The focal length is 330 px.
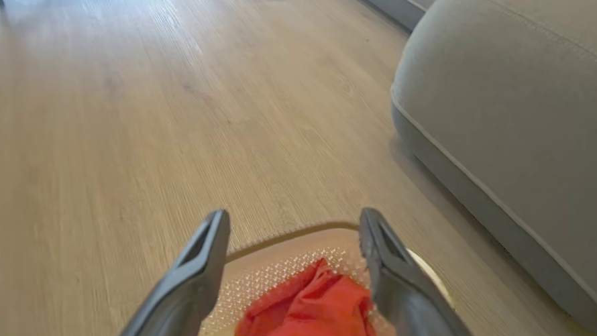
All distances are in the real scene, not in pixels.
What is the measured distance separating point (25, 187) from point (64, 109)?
0.210 meters

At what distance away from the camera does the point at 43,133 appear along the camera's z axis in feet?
2.118

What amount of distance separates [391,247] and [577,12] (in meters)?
0.520

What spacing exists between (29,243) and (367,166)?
599mm

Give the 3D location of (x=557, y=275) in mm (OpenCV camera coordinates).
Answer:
(363, 152, 444)

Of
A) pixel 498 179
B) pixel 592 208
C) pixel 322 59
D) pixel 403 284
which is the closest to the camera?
pixel 403 284

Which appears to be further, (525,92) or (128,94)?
(128,94)

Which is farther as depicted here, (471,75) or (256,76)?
(256,76)

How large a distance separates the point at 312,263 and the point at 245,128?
387 millimetres

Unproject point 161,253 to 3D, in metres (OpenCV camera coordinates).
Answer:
(-0.212, 0.132, 0.505)

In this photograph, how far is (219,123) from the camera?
72.3 cm

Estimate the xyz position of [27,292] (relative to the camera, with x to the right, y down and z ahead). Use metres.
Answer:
(-0.379, 0.173, 0.445)

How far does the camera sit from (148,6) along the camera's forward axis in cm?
105.6

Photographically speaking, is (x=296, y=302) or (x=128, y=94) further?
(x=128, y=94)

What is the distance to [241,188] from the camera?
0.608 m

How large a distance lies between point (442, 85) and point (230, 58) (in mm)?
584

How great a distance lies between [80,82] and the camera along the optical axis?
76.4cm

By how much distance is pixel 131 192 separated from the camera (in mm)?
576

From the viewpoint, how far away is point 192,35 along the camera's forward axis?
37.97 inches

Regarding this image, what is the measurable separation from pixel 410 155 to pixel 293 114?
282 millimetres

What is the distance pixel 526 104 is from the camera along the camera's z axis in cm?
42.5

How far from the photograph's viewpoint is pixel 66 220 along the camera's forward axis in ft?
1.722

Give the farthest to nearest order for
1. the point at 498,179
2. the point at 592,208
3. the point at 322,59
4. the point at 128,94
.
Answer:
the point at 322,59 > the point at 128,94 > the point at 498,179 > the point at 592,208
